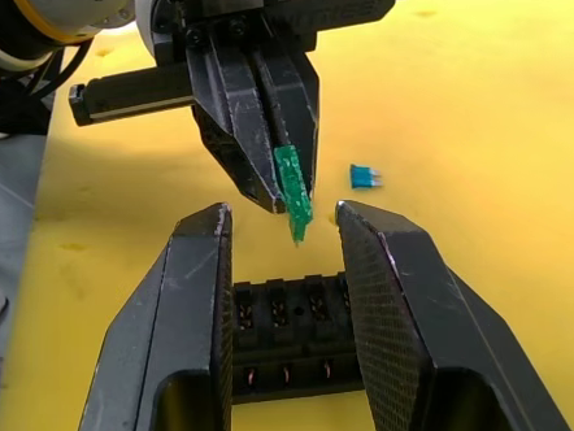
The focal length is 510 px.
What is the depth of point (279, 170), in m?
0.105
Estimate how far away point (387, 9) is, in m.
0.166
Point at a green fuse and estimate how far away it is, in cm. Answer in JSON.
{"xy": [299, 207], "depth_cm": 9.9}
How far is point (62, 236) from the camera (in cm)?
30.6
